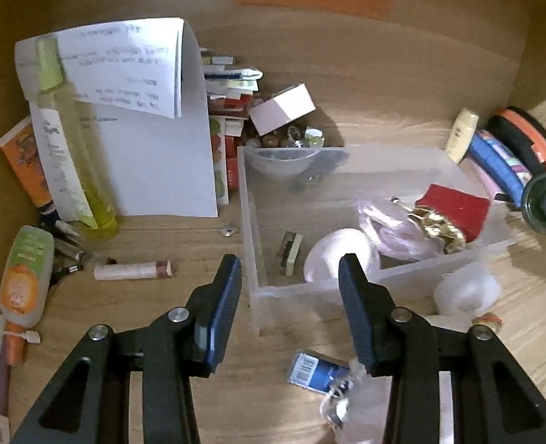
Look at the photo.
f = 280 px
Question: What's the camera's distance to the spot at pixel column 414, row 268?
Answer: Estimated at 0.183 m.

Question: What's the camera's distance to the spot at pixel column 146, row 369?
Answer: Estimated at 0.058 m.

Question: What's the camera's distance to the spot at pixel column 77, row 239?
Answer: Estimated at 0.265 m.

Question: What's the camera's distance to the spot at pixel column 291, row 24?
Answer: Estimated at 0.286 m.

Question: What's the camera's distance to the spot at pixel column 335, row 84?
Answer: Estimated at 0.352 m.

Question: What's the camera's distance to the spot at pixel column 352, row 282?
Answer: Estimated at 0.099 m.

